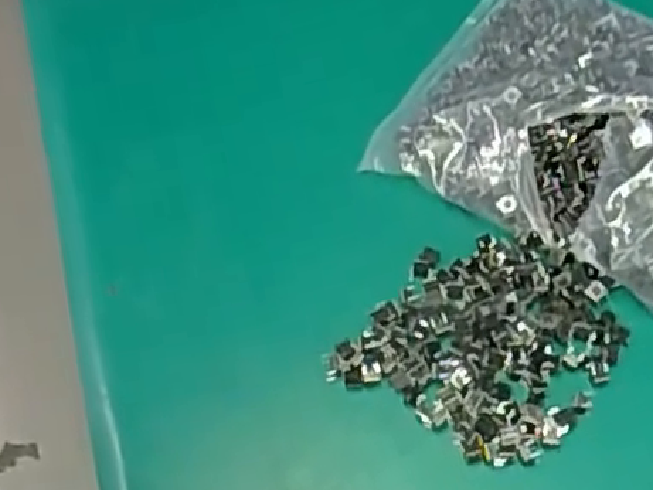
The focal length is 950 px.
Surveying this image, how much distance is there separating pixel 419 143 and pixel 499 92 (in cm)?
3.8

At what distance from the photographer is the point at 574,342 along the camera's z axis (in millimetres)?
335

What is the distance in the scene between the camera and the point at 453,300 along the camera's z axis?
1.141 ft

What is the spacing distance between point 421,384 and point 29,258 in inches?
67.84

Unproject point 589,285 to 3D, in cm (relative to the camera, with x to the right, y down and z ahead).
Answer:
(9.7, 1.5, 34.6)

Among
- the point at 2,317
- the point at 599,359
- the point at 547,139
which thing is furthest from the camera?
the point at 2,317

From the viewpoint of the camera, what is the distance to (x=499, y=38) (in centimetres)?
40.2

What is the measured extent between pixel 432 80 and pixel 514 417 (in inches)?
5.91

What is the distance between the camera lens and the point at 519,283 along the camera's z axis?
347 mm

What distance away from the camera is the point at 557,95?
37.0cm

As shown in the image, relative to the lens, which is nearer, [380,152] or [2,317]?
[380,152]

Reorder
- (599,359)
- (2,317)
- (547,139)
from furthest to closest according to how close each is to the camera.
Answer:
(2,317) > (547,139) > (599,359)

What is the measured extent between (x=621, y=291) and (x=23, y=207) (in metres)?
1.683

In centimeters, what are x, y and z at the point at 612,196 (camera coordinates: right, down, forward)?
(10.3, -1.8, 33.9)

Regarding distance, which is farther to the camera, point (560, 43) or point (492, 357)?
point (560, 43)

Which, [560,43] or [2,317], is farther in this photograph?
[2,317]

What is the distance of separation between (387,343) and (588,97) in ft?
0.411

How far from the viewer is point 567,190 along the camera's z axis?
0.360 metres

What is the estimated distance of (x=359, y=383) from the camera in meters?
0.336

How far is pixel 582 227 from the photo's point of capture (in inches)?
13.57

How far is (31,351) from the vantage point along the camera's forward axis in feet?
6.528

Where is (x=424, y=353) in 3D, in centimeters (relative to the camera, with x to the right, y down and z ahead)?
(3.5, 3.8, 33.6)

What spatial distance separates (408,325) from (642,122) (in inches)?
4.65
